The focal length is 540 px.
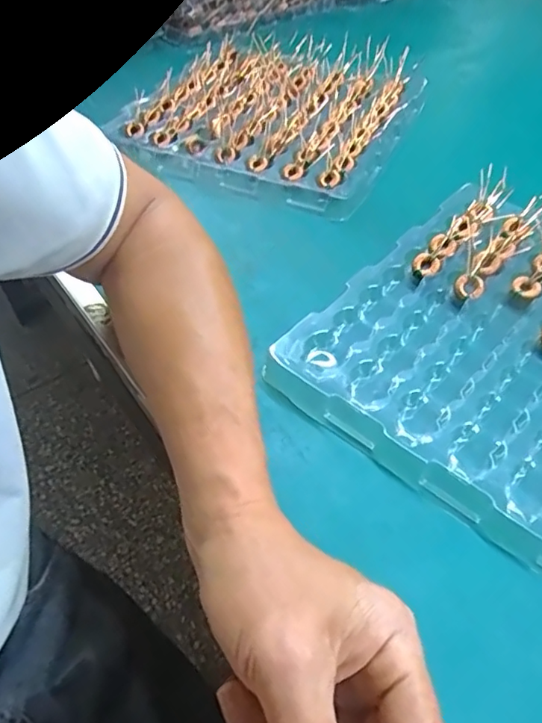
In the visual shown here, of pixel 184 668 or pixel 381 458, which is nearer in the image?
pixel 381 458

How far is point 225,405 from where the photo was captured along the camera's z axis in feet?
0.925

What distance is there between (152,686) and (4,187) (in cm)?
32.9

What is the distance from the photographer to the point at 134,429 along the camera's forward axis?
1178 millimetres

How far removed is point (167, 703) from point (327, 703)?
0.728ft

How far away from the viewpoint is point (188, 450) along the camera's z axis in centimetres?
27.1

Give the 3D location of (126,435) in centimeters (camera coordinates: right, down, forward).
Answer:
(-31.3, 15.9, 116.7)

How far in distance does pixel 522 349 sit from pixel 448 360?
4.9 cm

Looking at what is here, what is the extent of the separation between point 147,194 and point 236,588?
0.252 m

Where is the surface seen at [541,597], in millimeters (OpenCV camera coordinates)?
(139, 122, 278)

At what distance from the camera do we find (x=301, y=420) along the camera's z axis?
13.71 inches

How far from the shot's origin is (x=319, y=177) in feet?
1.672

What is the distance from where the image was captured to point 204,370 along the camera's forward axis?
11.55 inches

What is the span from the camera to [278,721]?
19.0cm

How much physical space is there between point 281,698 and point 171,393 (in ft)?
0.506

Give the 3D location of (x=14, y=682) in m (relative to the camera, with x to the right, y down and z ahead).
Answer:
(-0.150, 0.187, 0.315)

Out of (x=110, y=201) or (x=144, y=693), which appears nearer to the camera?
(x=110, y=201)

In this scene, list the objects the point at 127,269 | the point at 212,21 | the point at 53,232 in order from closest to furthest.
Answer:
the point at 53,232 < the point at 127,269 < the point at 212,21

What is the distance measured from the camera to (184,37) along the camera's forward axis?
75.7 cm

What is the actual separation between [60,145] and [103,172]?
2.9 centimetres

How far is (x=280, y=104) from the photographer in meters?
0.601

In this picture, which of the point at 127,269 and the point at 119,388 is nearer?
the point at 127,269

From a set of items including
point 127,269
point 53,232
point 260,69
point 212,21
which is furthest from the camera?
point 212,21
